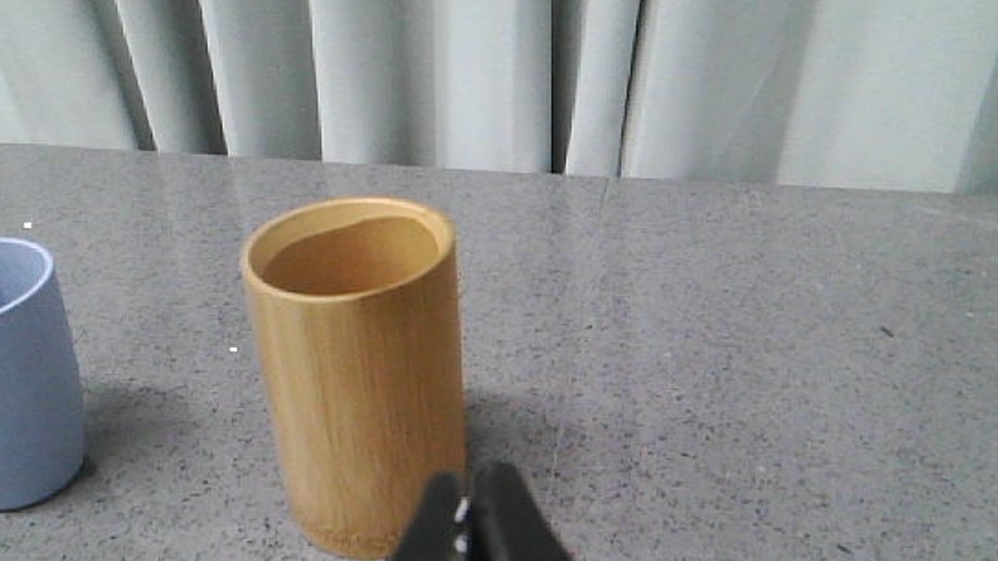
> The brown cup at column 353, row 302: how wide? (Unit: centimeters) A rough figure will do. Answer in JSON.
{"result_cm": 7}
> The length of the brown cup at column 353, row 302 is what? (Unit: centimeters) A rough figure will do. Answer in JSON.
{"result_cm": 15}
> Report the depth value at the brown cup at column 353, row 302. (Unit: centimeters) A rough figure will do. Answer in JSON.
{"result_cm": 31}
